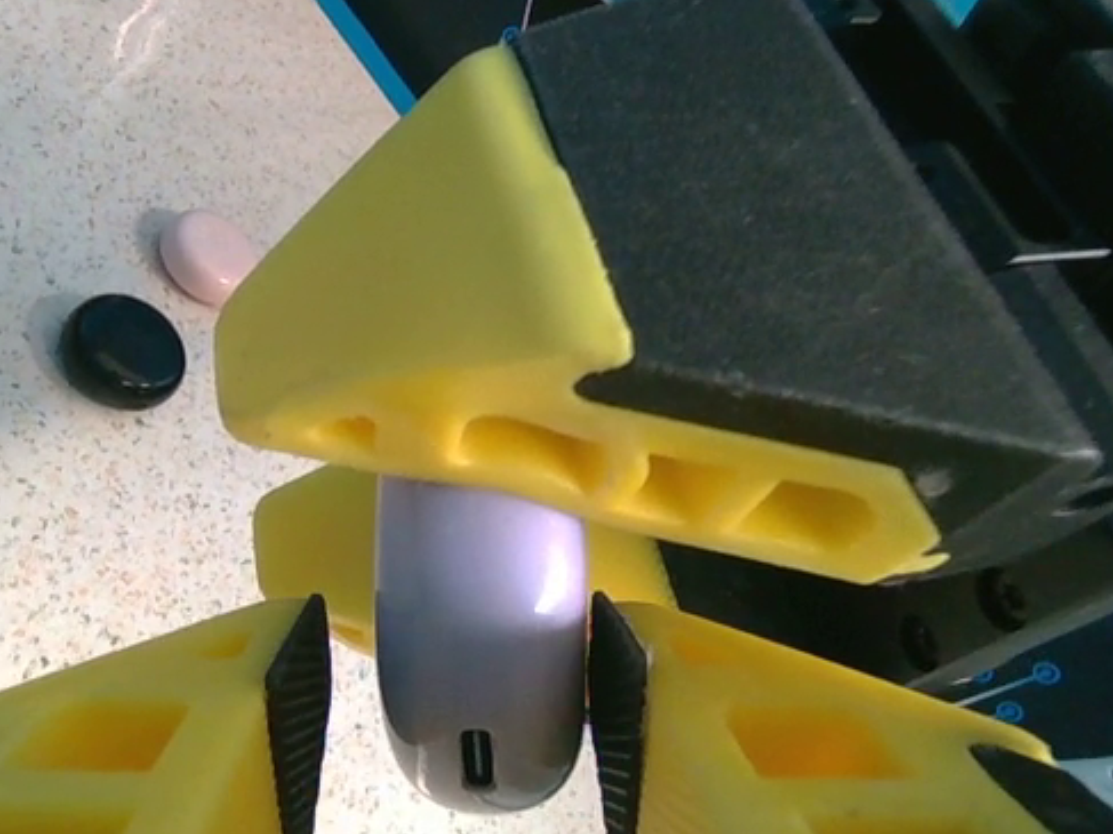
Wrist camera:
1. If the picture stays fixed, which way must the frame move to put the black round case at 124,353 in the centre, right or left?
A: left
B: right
A
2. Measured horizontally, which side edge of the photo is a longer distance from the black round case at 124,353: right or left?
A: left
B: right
B
